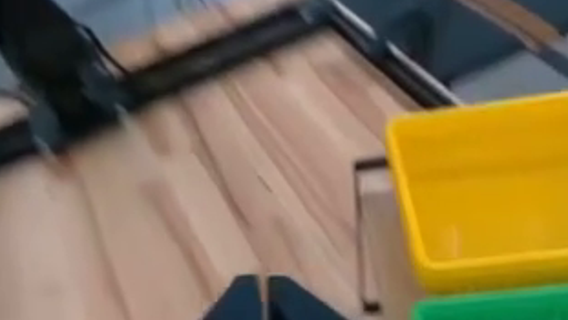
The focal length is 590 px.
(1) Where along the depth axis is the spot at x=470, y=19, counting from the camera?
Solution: 2236 millimetres.
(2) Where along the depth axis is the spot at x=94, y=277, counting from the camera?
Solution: 584 millimetres.
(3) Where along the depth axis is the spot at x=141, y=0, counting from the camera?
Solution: 1821 millimetres.
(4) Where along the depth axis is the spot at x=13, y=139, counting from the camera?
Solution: 729 millimetres.
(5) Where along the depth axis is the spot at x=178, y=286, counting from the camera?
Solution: 566 millimetres.
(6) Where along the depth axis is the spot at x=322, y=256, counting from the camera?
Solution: 573 millimetres.
